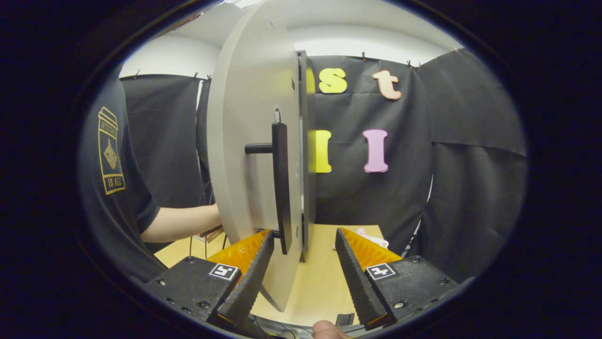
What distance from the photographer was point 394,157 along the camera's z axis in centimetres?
82.8

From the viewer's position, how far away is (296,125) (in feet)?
1.136

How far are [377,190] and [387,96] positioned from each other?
721 millimetres

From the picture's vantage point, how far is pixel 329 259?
22.81 inches

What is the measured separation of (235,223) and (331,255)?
2.157ft

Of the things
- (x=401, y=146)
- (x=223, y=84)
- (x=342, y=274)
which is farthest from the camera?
(x=401, y=146)

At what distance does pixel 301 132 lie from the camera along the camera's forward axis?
1.298 feet

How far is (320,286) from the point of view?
41.9 cm

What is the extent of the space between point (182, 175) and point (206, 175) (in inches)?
8.88

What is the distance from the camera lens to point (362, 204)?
924 mm

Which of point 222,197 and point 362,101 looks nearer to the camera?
point 222,197

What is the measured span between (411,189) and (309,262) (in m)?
0.834

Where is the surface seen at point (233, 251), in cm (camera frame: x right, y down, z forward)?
(-5.2, 6.7, 9.3)

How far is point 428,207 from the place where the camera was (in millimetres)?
778

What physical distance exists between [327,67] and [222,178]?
1.121 m

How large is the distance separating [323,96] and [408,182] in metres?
0.860

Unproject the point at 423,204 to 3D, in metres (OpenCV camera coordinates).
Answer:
(0.899, 0.258, 0.829)

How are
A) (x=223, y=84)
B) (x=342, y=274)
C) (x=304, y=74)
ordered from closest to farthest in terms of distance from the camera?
(x=223, y=84), (x=304, y=74), (x=342, y=274)

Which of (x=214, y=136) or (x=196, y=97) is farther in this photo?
(x=196, y=97)

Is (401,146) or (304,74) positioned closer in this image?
(304,74)

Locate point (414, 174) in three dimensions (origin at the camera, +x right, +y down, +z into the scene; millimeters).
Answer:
(754, 12, 814)

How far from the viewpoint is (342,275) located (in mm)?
465

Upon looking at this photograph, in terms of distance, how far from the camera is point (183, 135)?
0.916 metres
